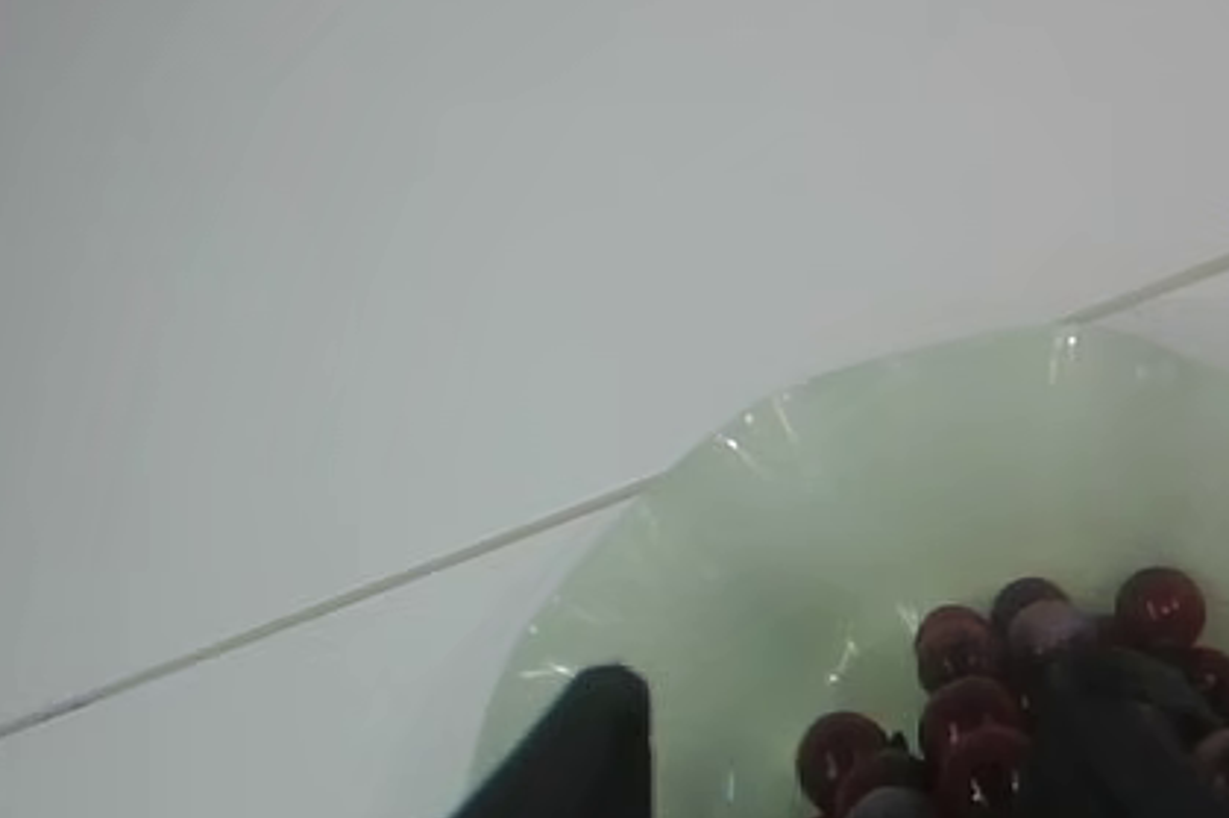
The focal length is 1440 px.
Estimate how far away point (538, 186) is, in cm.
49.6
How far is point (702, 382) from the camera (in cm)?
41.9
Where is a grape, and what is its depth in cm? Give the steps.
Location: (846, 737)
Edge pixels: (804, 786), (865, 715)
Span in pixels = sqrt((865 - 804)**2 + (786 - 715)**2) = 94 px
True span ~ 1.7 cm
Depth = focal length * true span / span in pixels = 1440 * 1.7 / 94 = 26.0 cm
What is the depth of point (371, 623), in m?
0.41
